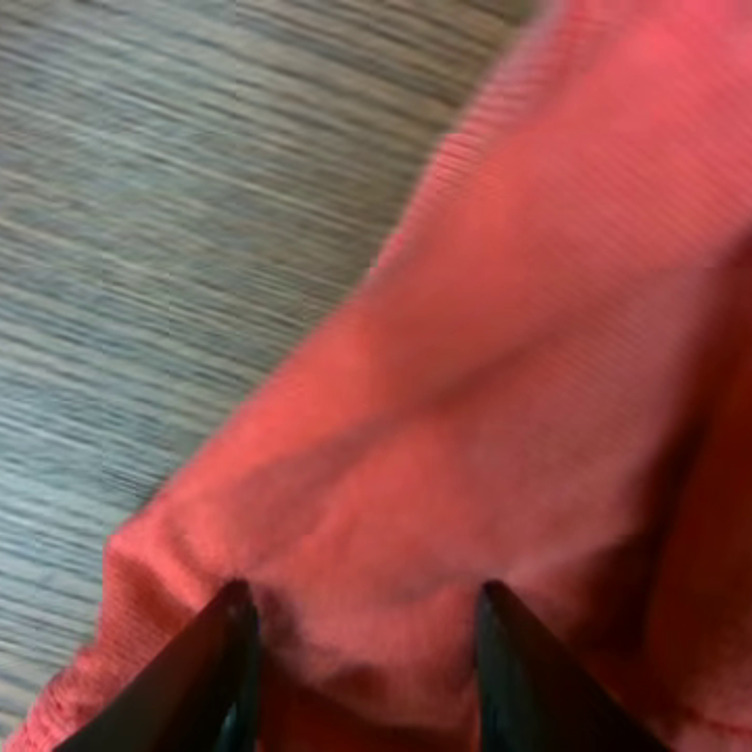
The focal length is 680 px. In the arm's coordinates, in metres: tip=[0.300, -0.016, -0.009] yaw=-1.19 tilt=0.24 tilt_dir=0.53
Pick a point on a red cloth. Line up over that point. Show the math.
Red cloth: pixel (654, 400)
Going straight down, the gripper lands at: (364, 612)
Gap right in the image: about 0.038 m
Gap up in the image: about 0.032 m
Image right, in the arm's axes = (cos(yaw), sin(yaw)) = (cos(-1.19), sin(-1.19)) = (0.372, -0.928)
Image up, in the arm's axes = (-sin(yaw), cos(yaw)) = (0.928, 0.372)
Move = gap right * image right + gap up * image up = 0.038 * (0.372, -0.928) + 0.032 * (0.928, 0.372) = (0.044, -0.023) m
Goal = tip + move = (0.300, -0.016) + (0.044, -0.023) = (0.344, -0.039) m
Distance to move = sqrt(0.044^2 + (-0.023)^2) = 0.050 m
Lined up already (within 0.02 m)? 0.050 >= 0.02, so no
